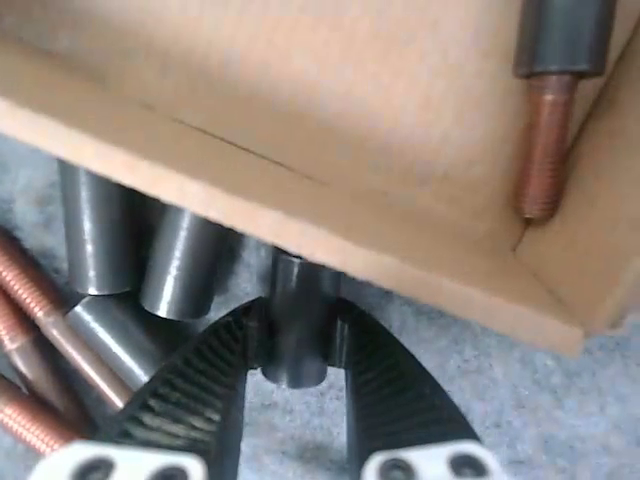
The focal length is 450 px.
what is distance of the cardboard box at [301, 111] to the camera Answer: approx. 12.1 cm
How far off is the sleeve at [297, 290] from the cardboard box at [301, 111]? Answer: approx. 4.8 cm
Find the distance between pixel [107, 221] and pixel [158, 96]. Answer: approx. 3.6 cm
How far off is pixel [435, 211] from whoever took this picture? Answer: approx. 12.6 cm
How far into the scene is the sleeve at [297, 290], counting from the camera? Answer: approx. 11.5 cm
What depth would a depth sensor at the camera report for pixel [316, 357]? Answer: approx. 12.0 cm
